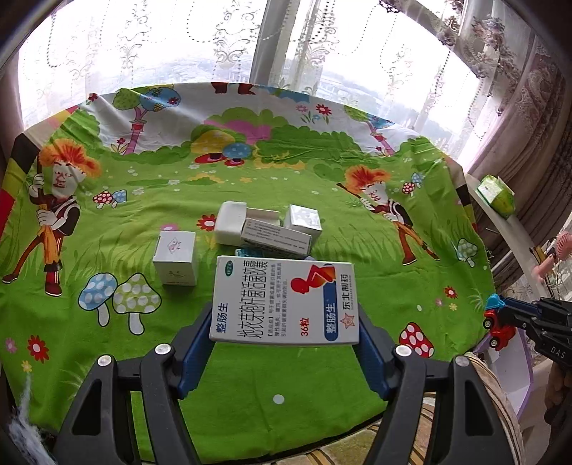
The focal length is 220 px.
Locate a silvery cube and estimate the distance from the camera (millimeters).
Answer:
(304, 219), 271 millimeters

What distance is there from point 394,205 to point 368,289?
0.814 feet

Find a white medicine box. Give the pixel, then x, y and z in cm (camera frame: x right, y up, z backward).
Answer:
[284,300], at (0.1, -2.3, -9.3)

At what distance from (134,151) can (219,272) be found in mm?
396

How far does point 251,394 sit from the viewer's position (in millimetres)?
162

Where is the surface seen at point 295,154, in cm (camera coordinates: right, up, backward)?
(2.9, 19.6, -43.8)

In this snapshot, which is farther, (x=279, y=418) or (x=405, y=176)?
(x=405, y=176)

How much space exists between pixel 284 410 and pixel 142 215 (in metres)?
0.294

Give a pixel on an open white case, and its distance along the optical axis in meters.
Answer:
[231, 224], 0.258 meters

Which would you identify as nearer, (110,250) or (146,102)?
(110,250)

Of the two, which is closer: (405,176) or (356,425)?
(356,425)

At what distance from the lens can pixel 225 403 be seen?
0.151 metres

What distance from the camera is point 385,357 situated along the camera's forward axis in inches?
2.68

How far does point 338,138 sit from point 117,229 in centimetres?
49.4

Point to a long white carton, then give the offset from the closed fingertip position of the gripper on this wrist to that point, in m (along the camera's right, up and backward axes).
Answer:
(275, 238), offset (-0.006, 0.044, -0.096)

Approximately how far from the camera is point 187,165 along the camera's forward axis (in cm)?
36.0

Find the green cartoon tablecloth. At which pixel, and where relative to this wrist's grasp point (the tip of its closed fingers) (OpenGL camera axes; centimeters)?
(250,376), offset (-2.8, -8.2, -4.3)

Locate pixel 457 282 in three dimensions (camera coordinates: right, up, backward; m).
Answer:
(0.331, -0.067, -0.314)

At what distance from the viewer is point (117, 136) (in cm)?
30.7

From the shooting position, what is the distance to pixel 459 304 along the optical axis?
0.912 feet

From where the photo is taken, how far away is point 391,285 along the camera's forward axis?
27.8cm

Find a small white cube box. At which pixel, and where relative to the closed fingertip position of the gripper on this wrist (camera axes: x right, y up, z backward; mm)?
(176, 258), offset (-99, 24, -59)

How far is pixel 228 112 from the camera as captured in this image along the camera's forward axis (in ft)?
1.340
